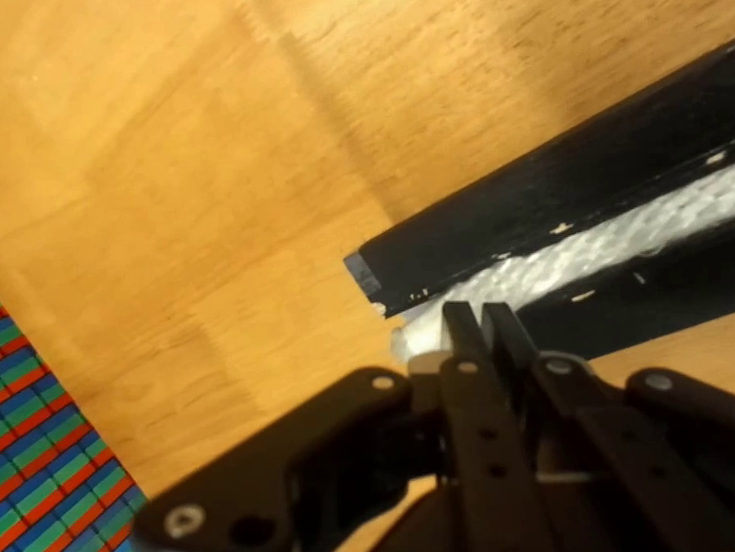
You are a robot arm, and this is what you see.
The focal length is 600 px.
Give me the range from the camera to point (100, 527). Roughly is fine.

approx. 66 cm

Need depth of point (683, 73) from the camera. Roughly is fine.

approx. 16 cm

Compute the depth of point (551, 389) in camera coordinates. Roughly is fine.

approx. 12 cm

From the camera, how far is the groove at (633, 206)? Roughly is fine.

approx. 17 cm

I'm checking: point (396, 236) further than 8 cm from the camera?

yes

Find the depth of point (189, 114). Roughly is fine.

approx. 28 cm

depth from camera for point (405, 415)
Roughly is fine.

approx. 12 cm

